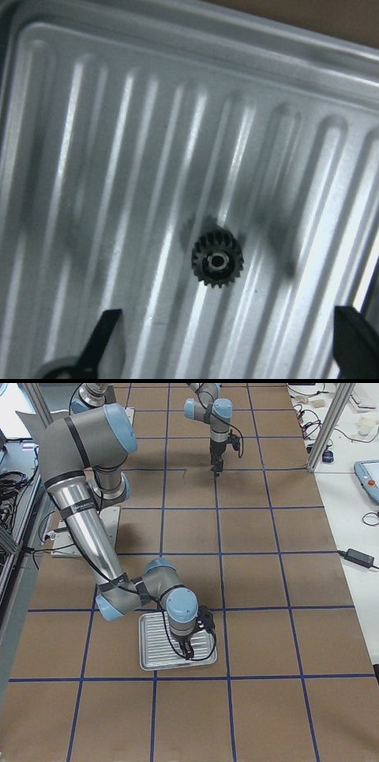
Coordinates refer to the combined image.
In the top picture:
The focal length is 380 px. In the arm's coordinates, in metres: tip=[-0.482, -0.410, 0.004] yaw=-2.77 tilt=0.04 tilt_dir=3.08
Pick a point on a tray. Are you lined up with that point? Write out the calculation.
Tray: at (58, 109)
Going straight down, the gripper lands at: (224, 309)
Offset right in the picture ≈ -0.065 m
Offset up in the picture ≈ 0.089 m
Picture right, in the arm's axes = (cos(yaw), sin(yaw)) = (cos(-2.77), sin(-2.77)) = (-0.932, -0.363)
Picture up, in the arm's axes = (-sin(yaw), cos(yaw)) = (0.363, -0.932)
Move = offset right × picture right + offset up × picture up = -0.065 × (-0.932, -0.363) + 0.089 × (0.363, -0.932) = (0.093, -0.059) m
Target = tip + move = (-0.482, -0.410) + (0.093, -0.059) = (-0.389, -0.469) m
Distance to move = √(0.093² + (-0.059)²) = 0.110 m
Lined up (within 0.02 m)? 0.110 ≥ 0.02, so no
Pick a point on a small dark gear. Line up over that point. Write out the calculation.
Small dark gear: at (217, 262)
Going straight down, the gripper lands at: (224, 309)
Offset right in the picture ≈ -0.003 m
Offset up in the picture ≈ 0.025 m
Picture right, in the arm's axes = (cos(yaw), sin(yaw)) = (cos(-2.77), sin(-2.77)) = (-0.932, -0.363)
Picture up, in the arm's axes = (-sin(yaw), cos(yaw)) = (0.363, -0.932)
Move = offset right × picture right + offset up × picture up = -0.003 × (-0.932, -0.363) + 0.025 × (0.363, -0.932) = (0.012, -0.022) m
Target = tip + move = (-0.482, -0.410) + (0.012, -0.022) = (-0.470, -0.432) m
Distance to move = √(0.012² + (-0.022)²) = 0.025 m
Lined up to begin with (within 0.02 m)? 0.025 ≥ 0.02, so no
